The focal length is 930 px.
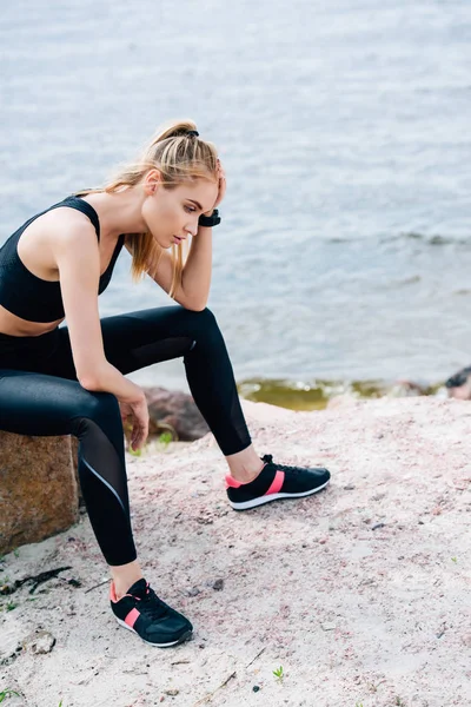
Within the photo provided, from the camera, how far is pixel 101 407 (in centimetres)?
323

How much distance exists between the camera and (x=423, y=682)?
288cm

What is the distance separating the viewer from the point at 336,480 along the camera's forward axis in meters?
4.21

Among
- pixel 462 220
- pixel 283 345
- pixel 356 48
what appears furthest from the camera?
pixel 356 48

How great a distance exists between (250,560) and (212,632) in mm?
448

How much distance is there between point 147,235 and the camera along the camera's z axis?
3639mm

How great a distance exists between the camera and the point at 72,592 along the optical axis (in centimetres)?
357

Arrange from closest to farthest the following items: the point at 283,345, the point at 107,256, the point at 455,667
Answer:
the point at 455,667 → the point at 107,256 → the point at 283,345

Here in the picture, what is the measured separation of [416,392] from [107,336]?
4583 mm

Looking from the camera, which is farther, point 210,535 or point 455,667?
point 210,535

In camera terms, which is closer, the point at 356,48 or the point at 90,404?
the point at 90,404

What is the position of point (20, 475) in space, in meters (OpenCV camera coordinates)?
(-0.87, 0.49, 3.76)

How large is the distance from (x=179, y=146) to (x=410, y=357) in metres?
5.67

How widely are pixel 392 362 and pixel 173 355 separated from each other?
16.5 ft

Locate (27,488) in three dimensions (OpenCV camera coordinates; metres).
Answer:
(-0.85, 0.55, 3.80)

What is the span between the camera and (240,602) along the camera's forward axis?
341 cm

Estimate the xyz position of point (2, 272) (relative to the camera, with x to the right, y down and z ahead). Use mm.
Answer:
(-874, -303, 3490)

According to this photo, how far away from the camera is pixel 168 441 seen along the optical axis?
6.09 meters

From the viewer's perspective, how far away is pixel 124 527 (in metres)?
3.25

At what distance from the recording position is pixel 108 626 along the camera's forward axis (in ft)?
11.1

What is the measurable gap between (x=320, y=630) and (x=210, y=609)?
0.44 metres

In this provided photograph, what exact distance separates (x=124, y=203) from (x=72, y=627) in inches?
61.6

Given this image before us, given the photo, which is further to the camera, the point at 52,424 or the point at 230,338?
the point at 230,338
